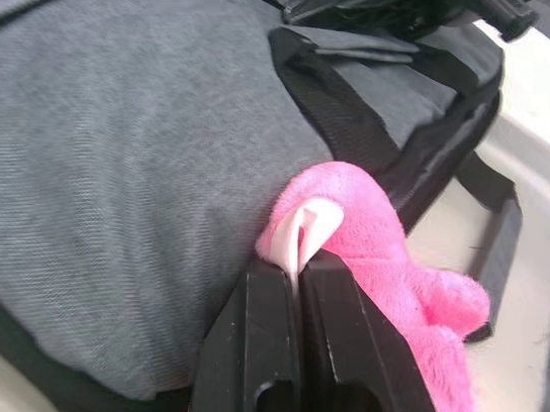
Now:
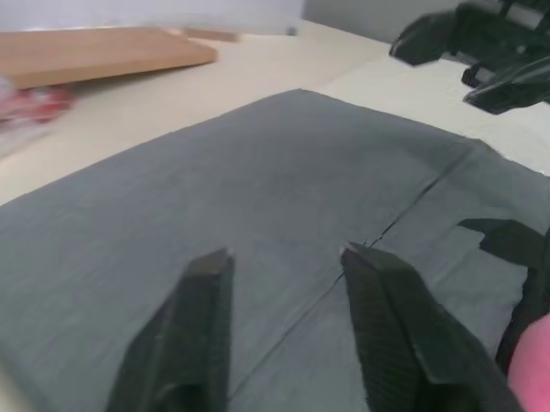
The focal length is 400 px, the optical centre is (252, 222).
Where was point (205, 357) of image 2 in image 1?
on the gripper
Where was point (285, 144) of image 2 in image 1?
out of view
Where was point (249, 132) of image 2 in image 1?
out of view
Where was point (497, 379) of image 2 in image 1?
on the gripper
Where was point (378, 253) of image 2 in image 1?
on the gripper
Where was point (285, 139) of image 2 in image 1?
out of view
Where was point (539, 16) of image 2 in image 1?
out of view
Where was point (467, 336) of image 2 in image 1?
on the gripper
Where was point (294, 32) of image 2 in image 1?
out of view
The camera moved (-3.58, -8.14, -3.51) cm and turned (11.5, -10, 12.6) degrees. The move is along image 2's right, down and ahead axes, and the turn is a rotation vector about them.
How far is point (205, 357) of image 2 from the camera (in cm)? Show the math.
Same point in image 1: it moves with the camera, so can't triangulate
Depth ~ 5.9 cm
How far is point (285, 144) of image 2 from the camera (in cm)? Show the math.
Same point in image 1: out of view, so can't triangulate
Depth ~ 31.9 cm
